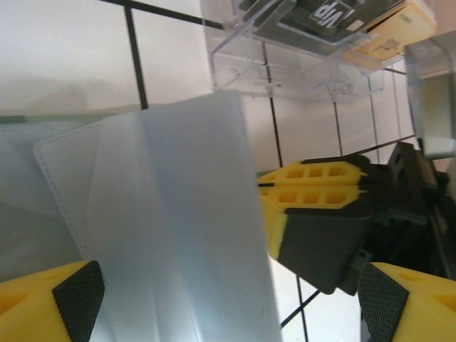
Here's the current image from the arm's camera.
Q1. Would the tan card seen at (395, 32) be to the right of the fingers in this picture? (Y/N)
A1. Y

Q2. Which horizontal side of the black card seen at (331, 16) does the robot's hand occupy in the photo?
A2. left

